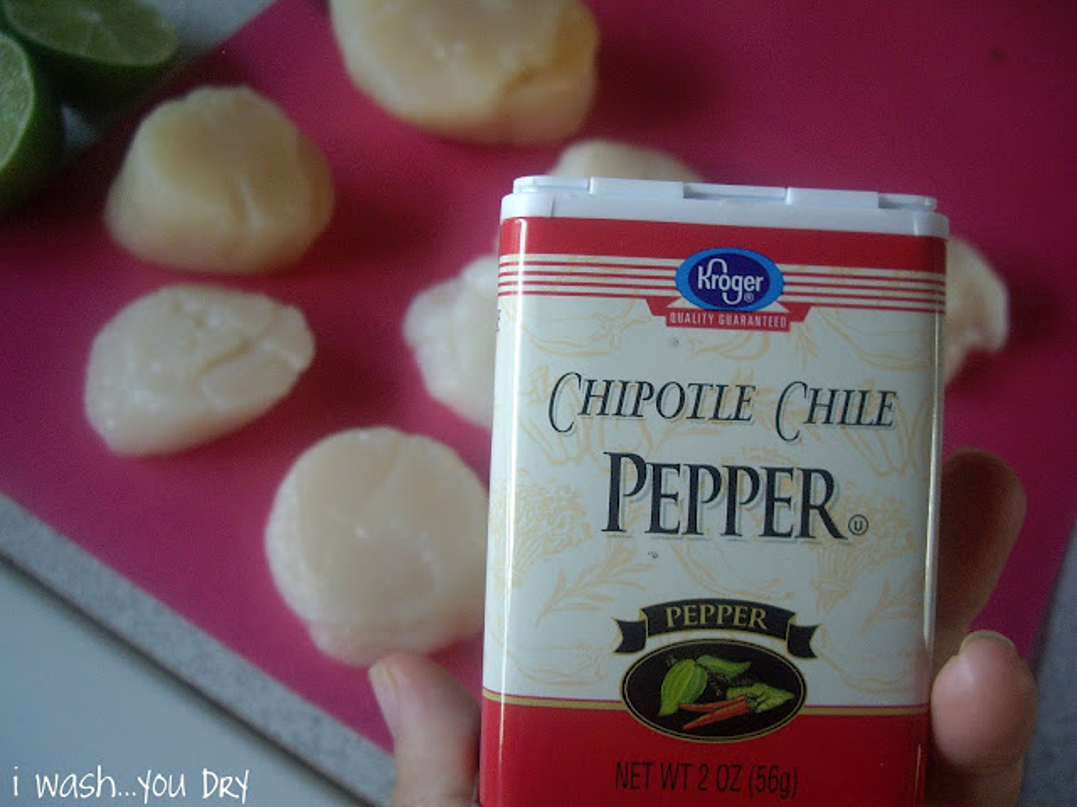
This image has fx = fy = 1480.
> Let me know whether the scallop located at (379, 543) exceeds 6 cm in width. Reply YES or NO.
NO
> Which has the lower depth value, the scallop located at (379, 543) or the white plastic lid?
The white plastic lid
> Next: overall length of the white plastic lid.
5.7 cm
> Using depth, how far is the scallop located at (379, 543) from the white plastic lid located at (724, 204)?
10.3 cm
